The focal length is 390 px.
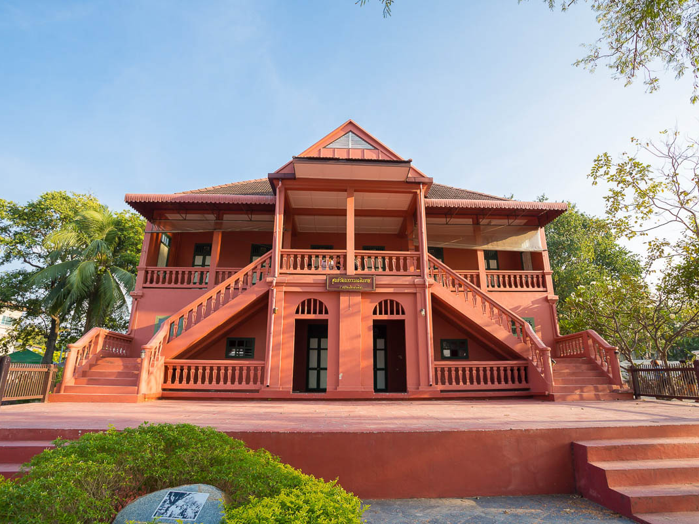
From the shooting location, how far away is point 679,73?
6.96 m

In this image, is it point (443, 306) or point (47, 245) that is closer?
point (443, 306)

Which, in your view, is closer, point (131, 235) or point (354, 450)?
point (354, 450)

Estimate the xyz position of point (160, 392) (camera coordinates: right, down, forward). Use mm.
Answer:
(-4946, 3419, 10353)

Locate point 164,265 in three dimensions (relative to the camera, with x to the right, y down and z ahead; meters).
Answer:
(-6.50, 0.12, 13.93)

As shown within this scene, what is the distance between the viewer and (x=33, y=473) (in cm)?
308

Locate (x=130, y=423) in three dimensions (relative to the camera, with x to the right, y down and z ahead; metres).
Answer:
(-3.27, 2.42, 5.93)

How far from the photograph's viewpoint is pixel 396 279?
11.5 meters

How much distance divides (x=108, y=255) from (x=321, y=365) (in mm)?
11832

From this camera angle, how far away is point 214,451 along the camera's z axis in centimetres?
371

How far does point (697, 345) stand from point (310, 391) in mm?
48399

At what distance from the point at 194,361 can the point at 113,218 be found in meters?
13.2

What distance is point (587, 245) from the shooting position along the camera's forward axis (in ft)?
80.9

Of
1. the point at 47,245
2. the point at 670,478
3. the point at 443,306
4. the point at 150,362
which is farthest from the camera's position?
the point at 47,245

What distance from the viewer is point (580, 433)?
4967 mm

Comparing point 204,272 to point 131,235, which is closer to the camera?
point 204,272

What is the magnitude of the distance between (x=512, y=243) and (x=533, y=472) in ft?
34.5

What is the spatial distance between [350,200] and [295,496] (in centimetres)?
974

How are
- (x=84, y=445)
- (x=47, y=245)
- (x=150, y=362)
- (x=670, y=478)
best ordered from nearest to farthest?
(x=84, y=445)
(x=670, y=478)
(x=150, y=362)
(x=47, y=245)

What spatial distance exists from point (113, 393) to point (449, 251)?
38.6ft

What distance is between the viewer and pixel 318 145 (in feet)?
41.3

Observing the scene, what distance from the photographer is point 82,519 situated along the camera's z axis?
9.74 ft

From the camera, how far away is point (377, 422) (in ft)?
19.3
